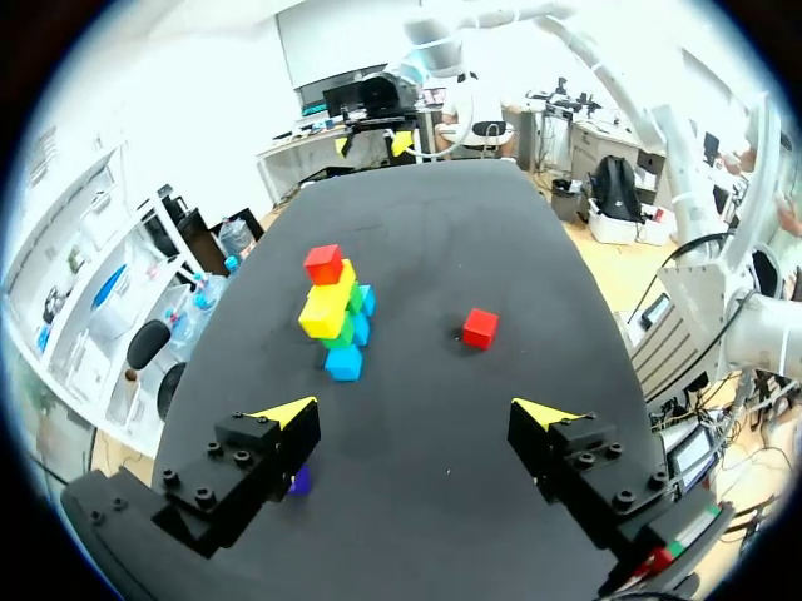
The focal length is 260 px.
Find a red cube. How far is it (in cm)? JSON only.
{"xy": [480, 326], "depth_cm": 28.2}
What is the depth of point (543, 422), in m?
0.079
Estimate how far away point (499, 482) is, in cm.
19.5
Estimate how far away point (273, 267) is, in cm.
47.5
